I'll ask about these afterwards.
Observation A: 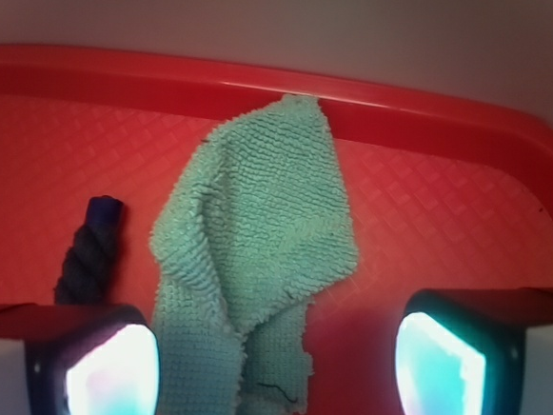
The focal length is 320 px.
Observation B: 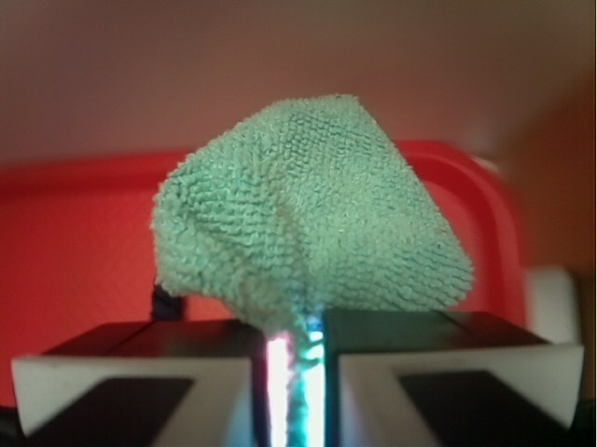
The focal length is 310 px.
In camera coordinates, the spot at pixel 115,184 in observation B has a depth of 19.6 cm.
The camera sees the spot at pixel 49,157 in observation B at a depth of 19.6 cm.
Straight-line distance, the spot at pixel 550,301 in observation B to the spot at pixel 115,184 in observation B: 27.5 cm.
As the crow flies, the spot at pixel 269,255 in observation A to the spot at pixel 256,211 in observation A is 1.8 cm.
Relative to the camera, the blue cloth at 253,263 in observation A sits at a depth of 12.2 cm.
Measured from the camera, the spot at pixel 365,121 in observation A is 13.1 cm away.
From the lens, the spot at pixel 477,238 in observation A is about 13.1 cm away.
